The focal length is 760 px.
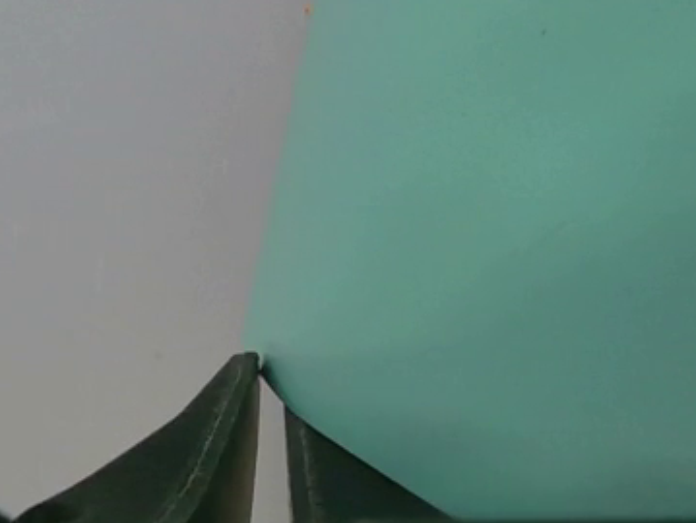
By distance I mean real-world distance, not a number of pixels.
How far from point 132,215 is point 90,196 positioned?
1.6 cm

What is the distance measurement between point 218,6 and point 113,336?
0.414 feet

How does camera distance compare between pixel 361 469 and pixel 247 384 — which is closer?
pixel 361 469

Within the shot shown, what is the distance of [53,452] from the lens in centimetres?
25.5

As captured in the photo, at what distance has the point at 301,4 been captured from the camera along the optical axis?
0.29 metres

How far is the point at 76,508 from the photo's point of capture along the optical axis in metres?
0.08

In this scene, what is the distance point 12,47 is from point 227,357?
0.430 ft

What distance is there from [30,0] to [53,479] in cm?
16.5

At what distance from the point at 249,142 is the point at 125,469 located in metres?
0.20

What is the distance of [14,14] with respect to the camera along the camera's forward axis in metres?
0.25

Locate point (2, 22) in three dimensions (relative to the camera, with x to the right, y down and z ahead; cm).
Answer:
(-11.6, -8.0, 25.0)

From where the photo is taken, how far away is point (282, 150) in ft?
0.95

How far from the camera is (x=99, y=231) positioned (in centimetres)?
26.2

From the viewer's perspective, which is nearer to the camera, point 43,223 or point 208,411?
point 208,411

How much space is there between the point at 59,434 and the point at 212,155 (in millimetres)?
114

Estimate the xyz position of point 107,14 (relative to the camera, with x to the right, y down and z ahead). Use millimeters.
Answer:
(-84, -87, 264)

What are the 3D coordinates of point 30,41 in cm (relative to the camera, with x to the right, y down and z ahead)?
(-10.8, -7.5, 25.3)

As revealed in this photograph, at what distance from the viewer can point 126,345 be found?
26.5 cm

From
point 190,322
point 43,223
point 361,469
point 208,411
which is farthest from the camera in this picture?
point 190,322

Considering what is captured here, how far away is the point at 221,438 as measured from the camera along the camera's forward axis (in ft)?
0.35

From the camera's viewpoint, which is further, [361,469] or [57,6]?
[57,6]

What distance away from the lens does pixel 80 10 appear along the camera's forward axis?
260 millimetres

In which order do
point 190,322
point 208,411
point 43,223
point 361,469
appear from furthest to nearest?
point 190,322 → point 43,223 → point 208,411 → point 361,469
